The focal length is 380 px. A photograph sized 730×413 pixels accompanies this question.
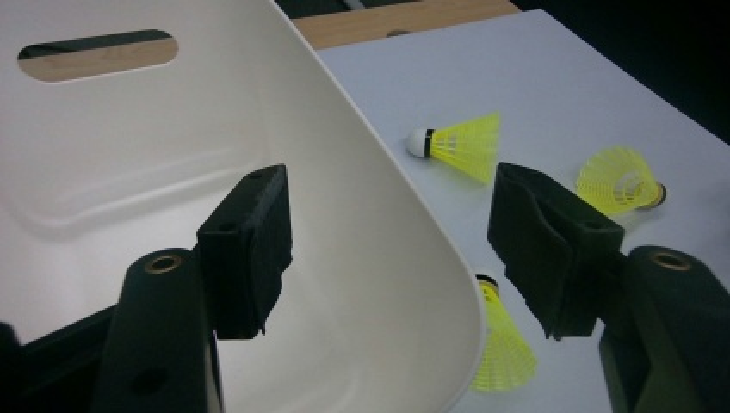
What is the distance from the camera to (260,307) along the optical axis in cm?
8.1

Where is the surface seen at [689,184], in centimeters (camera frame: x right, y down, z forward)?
(35.4, -2.4, 40.4)

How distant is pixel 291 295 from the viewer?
261mm

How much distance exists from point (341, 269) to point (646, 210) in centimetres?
32.4

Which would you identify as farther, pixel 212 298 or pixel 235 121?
pixel 235 121

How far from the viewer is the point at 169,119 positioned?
276 mm

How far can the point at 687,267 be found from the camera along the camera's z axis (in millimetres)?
66

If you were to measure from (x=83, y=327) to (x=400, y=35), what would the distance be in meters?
0.536

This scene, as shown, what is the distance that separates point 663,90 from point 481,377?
25.10 inches

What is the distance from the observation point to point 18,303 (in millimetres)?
231

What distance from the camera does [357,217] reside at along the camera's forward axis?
19.8 cm

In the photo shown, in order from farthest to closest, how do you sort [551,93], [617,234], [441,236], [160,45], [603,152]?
[551,93] → [160,45] → [603,152] → [441,236] → [617,234]

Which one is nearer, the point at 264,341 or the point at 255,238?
the point at 255,238

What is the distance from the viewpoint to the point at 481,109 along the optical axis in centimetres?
42.3

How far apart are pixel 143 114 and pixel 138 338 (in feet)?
0.842

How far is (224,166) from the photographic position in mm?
310

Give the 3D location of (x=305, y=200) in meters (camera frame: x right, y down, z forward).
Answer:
(-0.042, -0.004, 0.265)

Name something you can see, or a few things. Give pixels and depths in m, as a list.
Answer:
- slot handle (97, 52): 0.403 m
